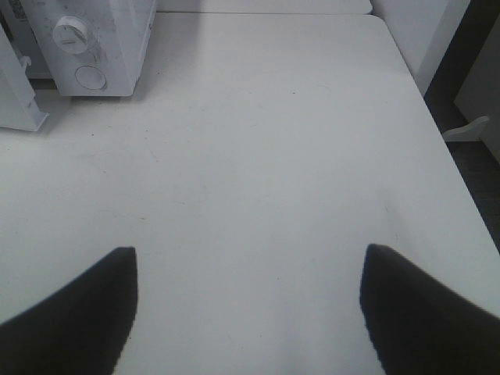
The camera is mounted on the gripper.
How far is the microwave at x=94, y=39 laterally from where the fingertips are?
168 mm left
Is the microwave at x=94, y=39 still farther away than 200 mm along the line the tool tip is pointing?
yes
